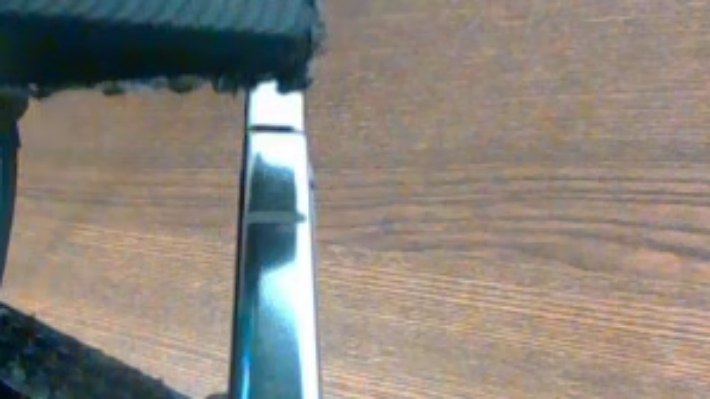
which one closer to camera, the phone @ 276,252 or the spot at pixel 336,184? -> The phone @ 276,252.
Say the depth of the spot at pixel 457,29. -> About 14.4 inches.
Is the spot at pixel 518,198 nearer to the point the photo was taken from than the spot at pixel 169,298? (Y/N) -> Y.
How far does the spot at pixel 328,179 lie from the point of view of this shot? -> About 14.6 inches.
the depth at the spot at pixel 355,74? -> About 15.1 inches.
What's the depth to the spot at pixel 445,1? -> About 14.8 inches.
